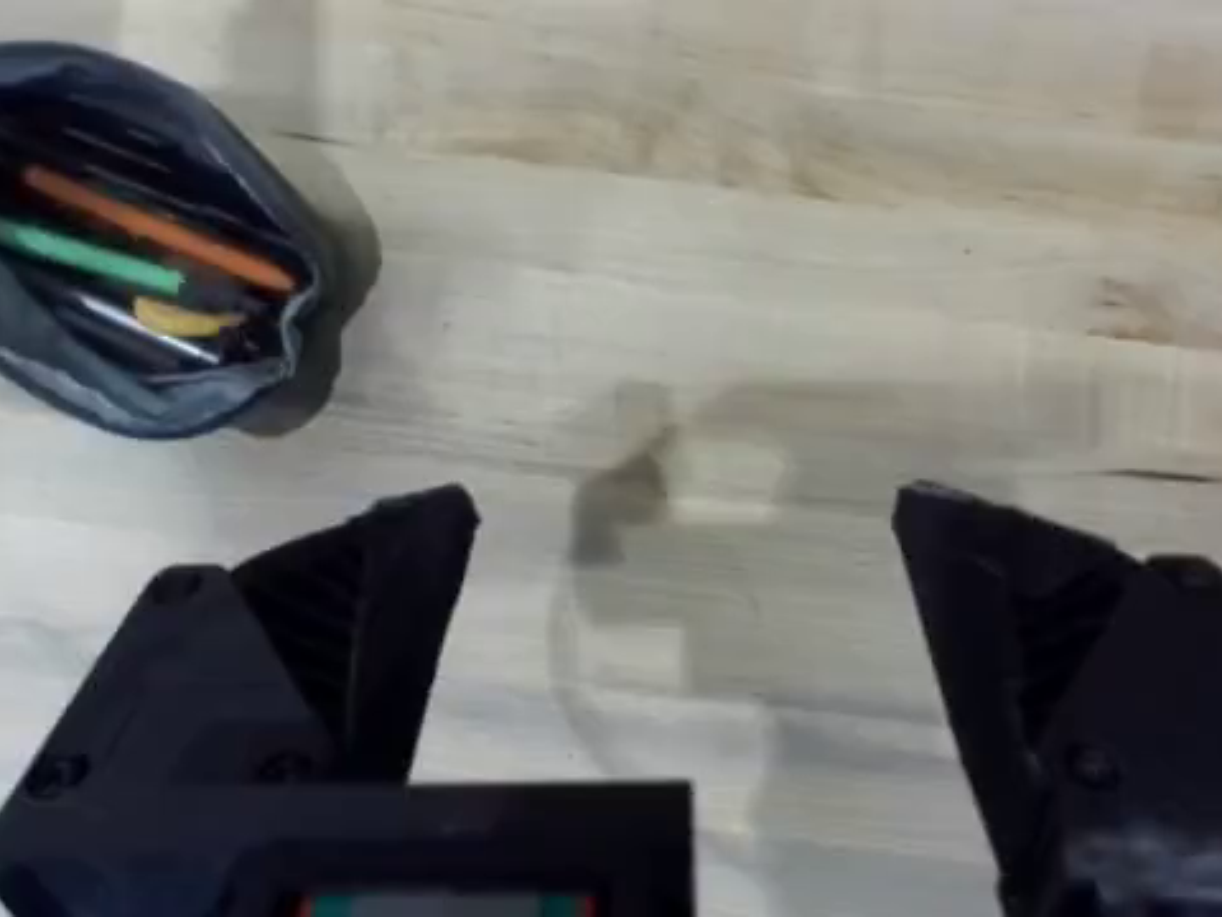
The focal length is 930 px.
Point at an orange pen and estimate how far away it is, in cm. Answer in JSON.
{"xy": [245, 266], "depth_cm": 37.8}
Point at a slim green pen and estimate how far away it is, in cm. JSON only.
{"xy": [24, 238], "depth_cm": 37.3}
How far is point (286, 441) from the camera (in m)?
0.414
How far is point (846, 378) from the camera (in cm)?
41.3
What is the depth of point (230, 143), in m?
0.335
